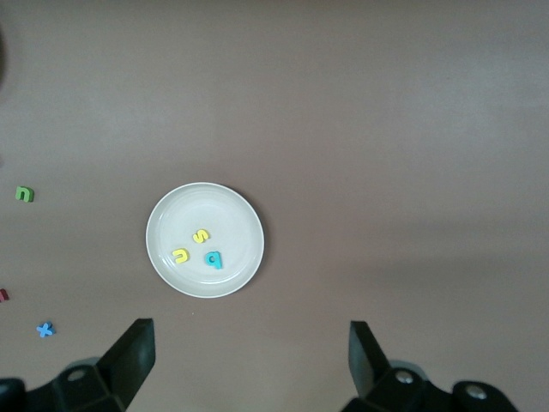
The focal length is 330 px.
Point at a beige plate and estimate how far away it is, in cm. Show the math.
Location: (236, 215)
Edge pixels: (146, 240), (263, 240)
Apparent span = 263 - 146 = 117 px
True span ~ 19.8 cm
Distance = focal length * true span / apparent span = 330 * 19.8 / 117 = 55.8 cm
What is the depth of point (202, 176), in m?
0.56
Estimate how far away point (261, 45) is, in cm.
52.6
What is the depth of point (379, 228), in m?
0.56
